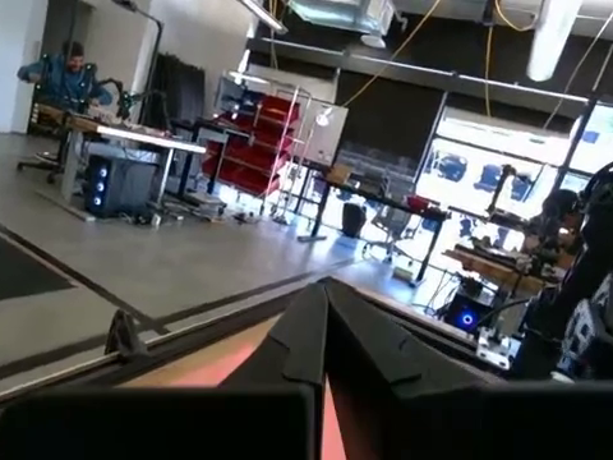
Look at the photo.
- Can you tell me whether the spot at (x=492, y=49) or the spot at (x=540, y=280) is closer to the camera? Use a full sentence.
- Looking at the spot at (x=492, y=49) and the spot at (x=540, y=280), what sits nearer the lens is the spot at (x=540, y=280).
